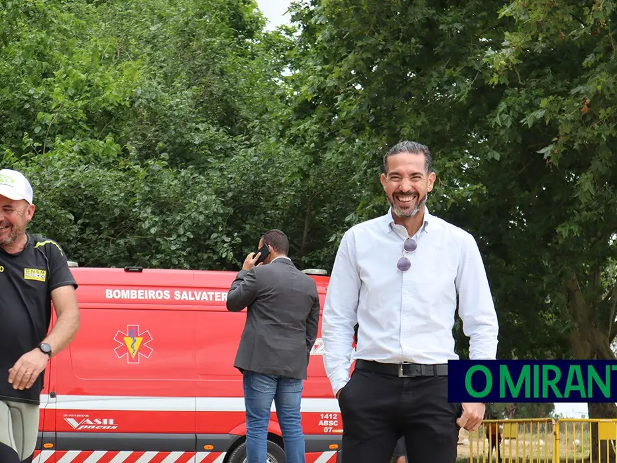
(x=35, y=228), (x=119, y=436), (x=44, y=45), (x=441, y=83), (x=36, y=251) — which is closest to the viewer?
(x=36, y=251)

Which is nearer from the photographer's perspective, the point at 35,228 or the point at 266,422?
the point at 266,422

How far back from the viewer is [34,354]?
5.09 metres

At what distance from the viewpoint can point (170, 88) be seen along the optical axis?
24001 mm

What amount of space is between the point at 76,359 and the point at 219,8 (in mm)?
20529

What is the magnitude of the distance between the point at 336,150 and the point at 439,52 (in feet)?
9.14

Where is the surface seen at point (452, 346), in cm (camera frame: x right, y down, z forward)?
(61, 49, 483)

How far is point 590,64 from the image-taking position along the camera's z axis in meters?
14.5

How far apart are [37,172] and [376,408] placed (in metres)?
16.6

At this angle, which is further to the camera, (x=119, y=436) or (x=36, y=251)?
(x=119, y=436)

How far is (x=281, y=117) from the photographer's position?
21.3m

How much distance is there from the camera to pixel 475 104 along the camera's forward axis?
16.8 metres

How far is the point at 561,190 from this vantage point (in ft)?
56.3

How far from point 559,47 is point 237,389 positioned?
24.3ft

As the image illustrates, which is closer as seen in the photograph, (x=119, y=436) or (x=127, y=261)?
(x=119, y=436)

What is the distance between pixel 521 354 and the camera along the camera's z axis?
2335 cm

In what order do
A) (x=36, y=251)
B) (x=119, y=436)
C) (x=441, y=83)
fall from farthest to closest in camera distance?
1. (x=441, y=83)
2. (x=119, y=436)
3. (x=36, y=251)

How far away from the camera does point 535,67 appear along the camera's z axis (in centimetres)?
1650

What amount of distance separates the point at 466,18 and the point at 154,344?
7.93m

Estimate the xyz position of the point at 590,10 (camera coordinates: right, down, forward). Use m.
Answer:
(3.54, -2.78, 14.36)

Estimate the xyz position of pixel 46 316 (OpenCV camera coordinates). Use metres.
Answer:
(-1.26, 0.41, 5.42)

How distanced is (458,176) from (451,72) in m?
1.51

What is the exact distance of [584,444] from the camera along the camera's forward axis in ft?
52.7
